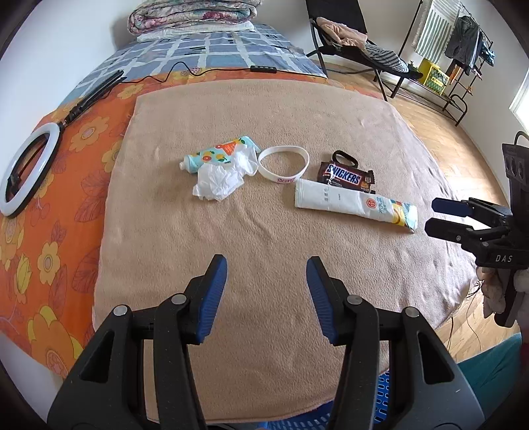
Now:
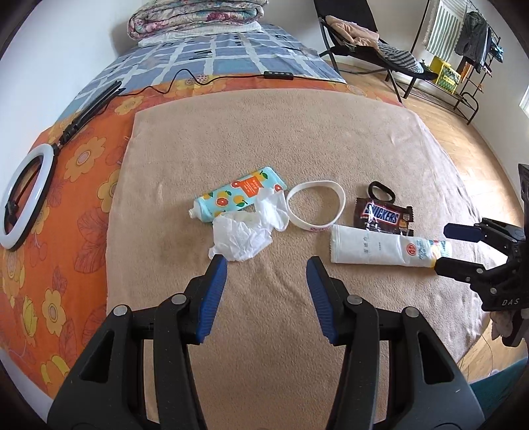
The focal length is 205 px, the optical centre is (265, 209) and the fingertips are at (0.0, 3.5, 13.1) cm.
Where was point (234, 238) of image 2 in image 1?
[213, 177]
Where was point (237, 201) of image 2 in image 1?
[218, 158]
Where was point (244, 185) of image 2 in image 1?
[225, 147]
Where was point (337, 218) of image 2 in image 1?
[301, 173]
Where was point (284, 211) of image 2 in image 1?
[254, 162]
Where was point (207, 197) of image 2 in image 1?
[195, 155]
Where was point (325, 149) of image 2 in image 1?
[296, 125]
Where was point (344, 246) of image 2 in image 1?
[306, 195]
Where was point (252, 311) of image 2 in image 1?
[225, 241]
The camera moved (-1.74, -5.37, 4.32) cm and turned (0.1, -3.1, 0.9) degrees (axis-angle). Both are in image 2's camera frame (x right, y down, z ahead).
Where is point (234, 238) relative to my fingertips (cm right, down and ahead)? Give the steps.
Same point in image 1: (213, 177)
Lens distortion: small
Corrected for the turn = (213, 177) rotated by (-0.1, 3.1, -0.9) degrees = (224, 178)
Disparity in y = 178 - 238 = -60 px
Pixels from centre = 178 - 209 = -31 px
Depth = (focal length * move down - pixels from centre * move ahead) / disparity = (205 * (-5.37) - (-31) * 4.32) / (-60) = (-1100.85 - (-133.92)) / (-60) = -966.93 / (-60) = 16.1 cm
Right of the camera = (x - centre x) * depth / focal length = (234 - 265) * 16.1 / 205 = -2.4 cm
Down from the camera = (y - centre y) * depth / focal length = (238 - 209) * 16.1 / 205 = 2.3 cm
Offset = (right, down, depth) - fingertips = (-2.4, 2.3, 16.1) - (0.0, 3.5, 13.1) = (-2.4, -1.2, 3.0) cm
Between the fingers? no
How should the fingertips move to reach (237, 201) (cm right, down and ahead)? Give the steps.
Same point in image 1: (218, 158)
Lens distortion: too large to triangulate
Depth by eye: about 20.1 cm
Right of the camera = (x - centre x) * depth / focal length = (237 - 265) * 20.1 / 205 = -2.7 cm
Down from the camera = (y - centre y) * depth / focal length = (201 - 209) * 20.1 / 205 = -0.8 cm
Offset = (right, down, depth) - fingertips = (-2.7, -0.8, 20.1) - (0.0, 3.5, 13.1) = (-2.7, -4.3, 7.0) cm
Between the fingers? no
